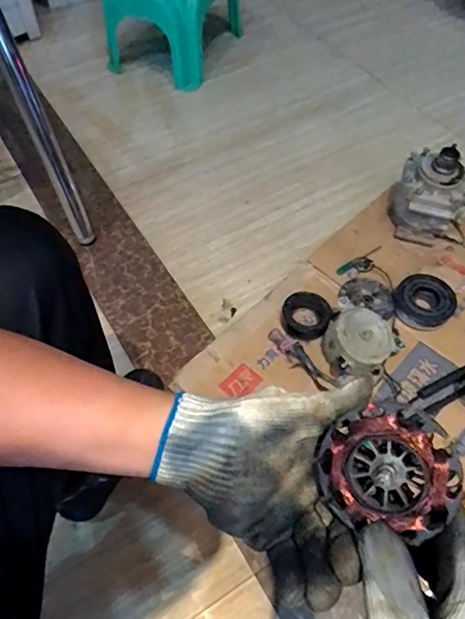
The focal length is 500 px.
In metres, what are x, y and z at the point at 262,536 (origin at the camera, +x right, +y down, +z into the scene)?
(0.019, 0.146, 0.319)

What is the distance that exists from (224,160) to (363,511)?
104.0cm

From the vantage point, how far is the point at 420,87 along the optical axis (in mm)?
1430

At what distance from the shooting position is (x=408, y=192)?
951mm

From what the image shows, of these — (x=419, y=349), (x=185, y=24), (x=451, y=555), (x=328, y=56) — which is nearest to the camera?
(x=451, y=555)

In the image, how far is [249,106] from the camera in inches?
52.67

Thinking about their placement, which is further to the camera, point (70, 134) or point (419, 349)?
point (70, 134)

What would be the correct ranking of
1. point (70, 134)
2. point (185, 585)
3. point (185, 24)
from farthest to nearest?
1. point (185, 24)
2. point (70, 134)
3. point (185, 585)

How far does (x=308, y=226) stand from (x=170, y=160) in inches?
15.55

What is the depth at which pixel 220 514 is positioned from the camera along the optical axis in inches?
12.54

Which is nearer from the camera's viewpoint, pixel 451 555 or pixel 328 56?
pixel 451 555

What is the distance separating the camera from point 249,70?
1470 mm

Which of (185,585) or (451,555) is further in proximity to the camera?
(185,585)

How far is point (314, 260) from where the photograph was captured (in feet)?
3.226

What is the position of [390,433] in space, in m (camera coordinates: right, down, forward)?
(0.090, 0.071, 0.282)

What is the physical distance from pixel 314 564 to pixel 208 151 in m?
1.091

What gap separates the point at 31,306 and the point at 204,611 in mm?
516

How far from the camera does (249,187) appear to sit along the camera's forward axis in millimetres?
1153

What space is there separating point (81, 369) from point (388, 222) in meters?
0.882

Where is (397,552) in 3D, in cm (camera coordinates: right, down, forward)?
(8.6, 12.7, 25.8)

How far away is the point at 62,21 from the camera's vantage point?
1599 mm

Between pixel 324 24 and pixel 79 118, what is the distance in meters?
0.975

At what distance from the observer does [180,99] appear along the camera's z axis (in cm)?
137.0
